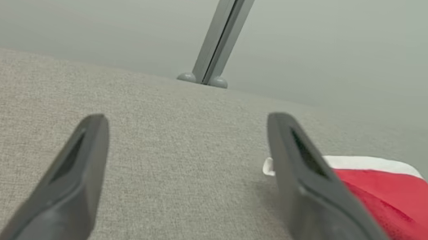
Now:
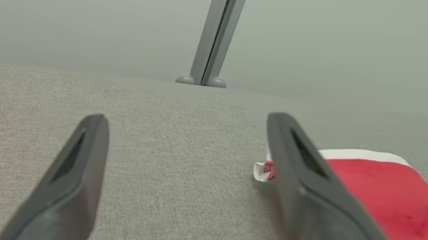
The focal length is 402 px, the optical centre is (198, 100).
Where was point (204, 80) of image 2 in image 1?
[205, 79]
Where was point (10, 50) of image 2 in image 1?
[11, 34]
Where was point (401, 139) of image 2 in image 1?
[404, 153]
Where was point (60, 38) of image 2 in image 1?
[64, 26]
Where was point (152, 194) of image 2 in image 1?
[156, 197]
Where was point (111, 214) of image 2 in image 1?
[113, 216]
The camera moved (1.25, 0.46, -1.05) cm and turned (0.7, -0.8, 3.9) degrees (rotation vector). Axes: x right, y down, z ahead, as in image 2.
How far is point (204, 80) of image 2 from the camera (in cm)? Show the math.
Match in image 1: (205, 79)
Lens distortion: small
With the camera's turn undone = (205, 79) rotated by (-0.7, 0.8, -3.9) degrees = (209, 83)
Parallax in x = 209 − 204 = 5 px, too small to triangulate
Depth ≈ 83.2 cm
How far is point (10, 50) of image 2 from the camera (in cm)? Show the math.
Match in image 1: (11, 34)
Lens distortion: small
With the camera's turn undone = (11, 34) rotated by (-0.7, 0.8, -3.9) degrees = (14, 52)
Parallax in x = 14 − 10 = 4 px, too small to triangulate
Depth ≈ 68.4 cm
